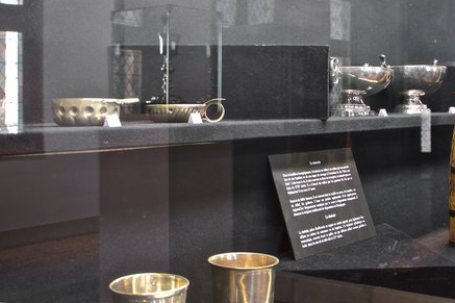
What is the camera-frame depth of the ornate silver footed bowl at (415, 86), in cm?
95.5
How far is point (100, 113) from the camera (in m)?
0.495
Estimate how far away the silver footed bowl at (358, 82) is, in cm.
90.4
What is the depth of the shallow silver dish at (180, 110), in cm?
63.4
